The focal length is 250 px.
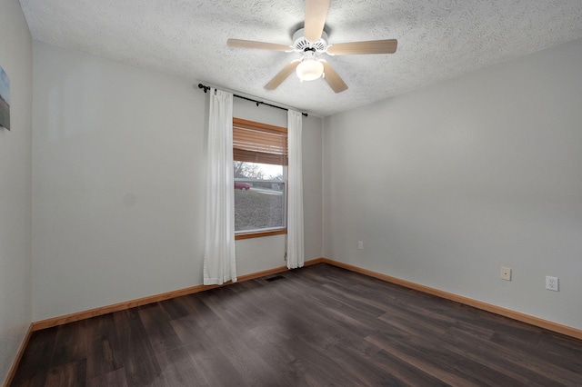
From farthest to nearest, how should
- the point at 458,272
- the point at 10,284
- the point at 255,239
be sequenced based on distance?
the point at 255,239 > the point at 458,272 > the point at 10,284

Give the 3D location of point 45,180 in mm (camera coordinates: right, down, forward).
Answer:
(-2159, -116, 2201)

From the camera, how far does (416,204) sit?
3.19 metres

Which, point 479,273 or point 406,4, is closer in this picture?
point 406,4

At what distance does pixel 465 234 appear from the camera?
2.76m

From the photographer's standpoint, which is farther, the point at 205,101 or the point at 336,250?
the point at 336,250

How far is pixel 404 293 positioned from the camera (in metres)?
3.00

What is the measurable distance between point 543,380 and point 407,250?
5.64 feet

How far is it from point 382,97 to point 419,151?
0.93 meters

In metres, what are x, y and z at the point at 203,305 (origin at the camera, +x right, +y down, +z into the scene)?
(-0.93, 1.19, 2.66)

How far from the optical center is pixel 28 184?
2.06 metres

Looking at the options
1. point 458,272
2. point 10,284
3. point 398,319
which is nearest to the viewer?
point 10,284

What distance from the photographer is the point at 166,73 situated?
2791 mm

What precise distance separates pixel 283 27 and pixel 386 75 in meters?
1.40

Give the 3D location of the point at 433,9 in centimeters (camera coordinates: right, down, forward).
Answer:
(102, -132, 180)

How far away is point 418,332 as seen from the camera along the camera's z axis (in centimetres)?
213

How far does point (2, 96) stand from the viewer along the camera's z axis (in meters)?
1.40

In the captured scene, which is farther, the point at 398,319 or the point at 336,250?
the point at 336,250

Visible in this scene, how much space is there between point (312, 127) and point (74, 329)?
3860 millimetres

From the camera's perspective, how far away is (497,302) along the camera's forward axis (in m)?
2.52

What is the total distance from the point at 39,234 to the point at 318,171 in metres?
3.55

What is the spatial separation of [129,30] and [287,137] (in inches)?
89.9

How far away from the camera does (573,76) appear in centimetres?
215
